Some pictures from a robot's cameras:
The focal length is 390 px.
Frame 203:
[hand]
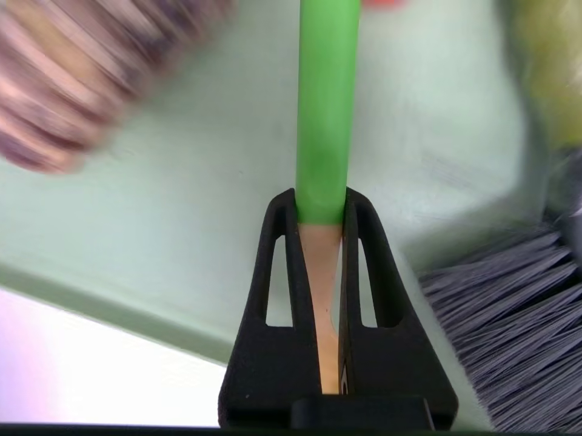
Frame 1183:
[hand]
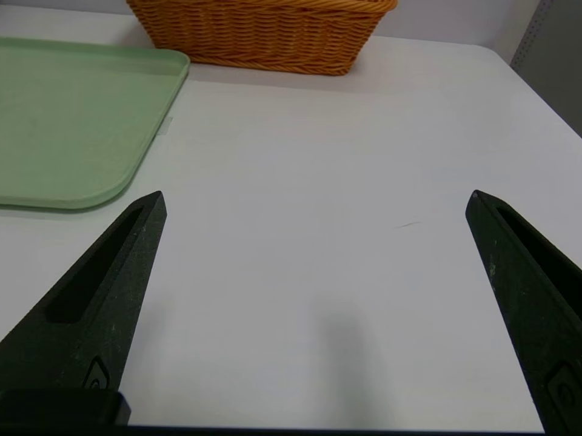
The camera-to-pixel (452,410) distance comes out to 18.4 cm.
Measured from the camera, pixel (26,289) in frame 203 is 21.2 cm away.
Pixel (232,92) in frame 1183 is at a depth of 40.7 cm.
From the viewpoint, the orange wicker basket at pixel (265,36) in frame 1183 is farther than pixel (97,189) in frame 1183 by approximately 14.8 cm.
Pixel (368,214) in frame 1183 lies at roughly 28.3 cm from the camera.
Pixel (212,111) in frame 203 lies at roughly 18.3 cm from the camera.
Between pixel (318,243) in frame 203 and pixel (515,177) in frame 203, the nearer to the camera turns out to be pixel (318,243) in frame 203.
